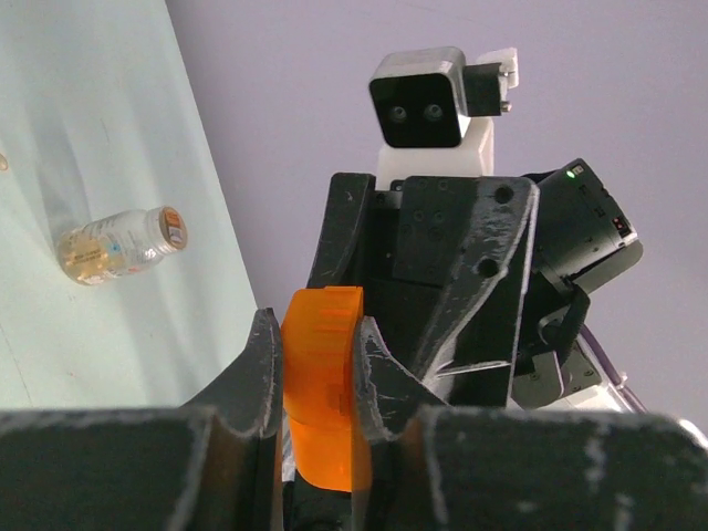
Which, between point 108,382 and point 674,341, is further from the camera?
point 674,341

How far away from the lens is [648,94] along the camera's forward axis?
26.83 inches

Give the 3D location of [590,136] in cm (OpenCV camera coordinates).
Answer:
(34.0, -18.6, 70.0)

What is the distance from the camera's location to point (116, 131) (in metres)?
0.493

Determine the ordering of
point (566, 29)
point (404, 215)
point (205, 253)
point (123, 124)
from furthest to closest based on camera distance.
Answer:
1. point (566, 29)
2. point (205, 253)
3. point (123, 124)
4. point (404, 215)

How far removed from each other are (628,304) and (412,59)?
65.4 centimetres

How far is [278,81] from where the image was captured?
760 mm

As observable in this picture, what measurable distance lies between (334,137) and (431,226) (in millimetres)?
581

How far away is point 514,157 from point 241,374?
0.705 metres

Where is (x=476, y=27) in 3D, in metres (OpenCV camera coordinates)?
(0.179, -0.351, 0.705)

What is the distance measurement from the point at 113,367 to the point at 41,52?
29.0cm

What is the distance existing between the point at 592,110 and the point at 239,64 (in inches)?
21.36

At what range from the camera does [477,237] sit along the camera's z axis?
193 millimetres

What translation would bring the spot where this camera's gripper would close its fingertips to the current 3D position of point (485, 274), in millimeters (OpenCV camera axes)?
(59, -16, 37)

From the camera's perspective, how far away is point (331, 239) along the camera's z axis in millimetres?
218

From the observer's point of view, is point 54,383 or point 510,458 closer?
point 510,458

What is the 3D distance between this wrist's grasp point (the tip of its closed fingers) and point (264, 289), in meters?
0.678

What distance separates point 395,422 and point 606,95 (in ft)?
2.585

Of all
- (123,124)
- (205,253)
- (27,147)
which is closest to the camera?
(27,147)

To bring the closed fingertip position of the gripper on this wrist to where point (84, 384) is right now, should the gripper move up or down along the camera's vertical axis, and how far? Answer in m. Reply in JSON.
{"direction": "down", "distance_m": 0.075}

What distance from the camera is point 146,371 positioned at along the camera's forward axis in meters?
0.444

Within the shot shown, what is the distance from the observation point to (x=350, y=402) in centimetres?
8.1

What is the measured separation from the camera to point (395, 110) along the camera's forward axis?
0.228 m

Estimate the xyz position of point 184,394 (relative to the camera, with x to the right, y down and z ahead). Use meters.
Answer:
(-0.180, 0.136, 0.494)

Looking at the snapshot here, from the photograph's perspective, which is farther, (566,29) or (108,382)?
(566,29)

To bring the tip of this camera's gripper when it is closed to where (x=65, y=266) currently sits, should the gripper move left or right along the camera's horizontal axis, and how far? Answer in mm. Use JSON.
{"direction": "left", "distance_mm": 224}

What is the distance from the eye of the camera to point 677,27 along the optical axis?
66.0cm
